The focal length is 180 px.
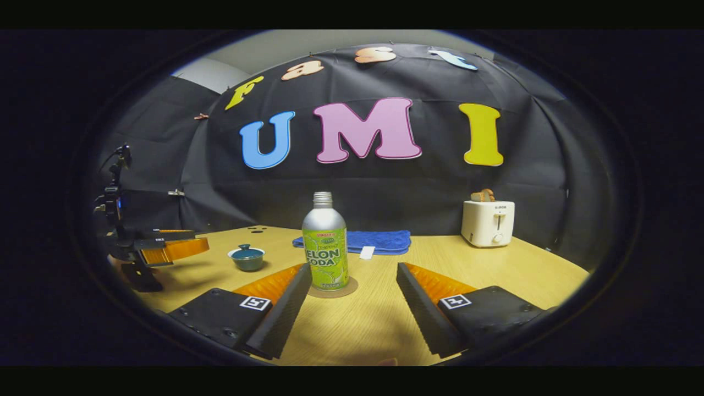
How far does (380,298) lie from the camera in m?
0.21

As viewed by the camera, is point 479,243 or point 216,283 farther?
point 479,243

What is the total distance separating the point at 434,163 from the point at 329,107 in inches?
16.81

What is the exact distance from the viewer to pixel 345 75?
0.51 meters

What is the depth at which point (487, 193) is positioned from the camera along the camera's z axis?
374 millimetres

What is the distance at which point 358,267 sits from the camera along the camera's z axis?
33.5cm

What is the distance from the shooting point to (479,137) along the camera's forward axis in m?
0.43

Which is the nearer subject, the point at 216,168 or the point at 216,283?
the point at 216,283

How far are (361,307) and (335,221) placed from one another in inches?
5.50

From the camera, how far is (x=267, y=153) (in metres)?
0.63

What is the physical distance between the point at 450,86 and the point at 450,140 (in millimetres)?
264

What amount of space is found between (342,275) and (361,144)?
0.46 meters

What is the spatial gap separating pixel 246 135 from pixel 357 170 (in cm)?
53.9

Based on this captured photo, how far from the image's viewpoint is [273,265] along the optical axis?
33.2 centimetres

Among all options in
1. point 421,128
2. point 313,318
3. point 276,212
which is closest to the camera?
point 313,318

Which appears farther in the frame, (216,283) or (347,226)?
(347,226)

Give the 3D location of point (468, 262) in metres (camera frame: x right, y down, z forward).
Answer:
(0.245, 0.144, 0.293)

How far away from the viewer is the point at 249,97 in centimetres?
60.2

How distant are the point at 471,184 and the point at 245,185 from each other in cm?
89.5

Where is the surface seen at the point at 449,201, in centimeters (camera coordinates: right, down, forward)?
(31.4, -0.4, 51.2)

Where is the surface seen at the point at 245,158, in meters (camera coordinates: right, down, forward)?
(-0.474, -0.219, 0.641)

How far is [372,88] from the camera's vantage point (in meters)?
0.50

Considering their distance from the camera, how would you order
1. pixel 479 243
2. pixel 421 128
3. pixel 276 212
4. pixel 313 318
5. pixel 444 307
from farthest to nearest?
1. pixel 276 212
2. pixel 421 128
3. pixel 479 243
4. pixel 313 318
5. pixel 444 307
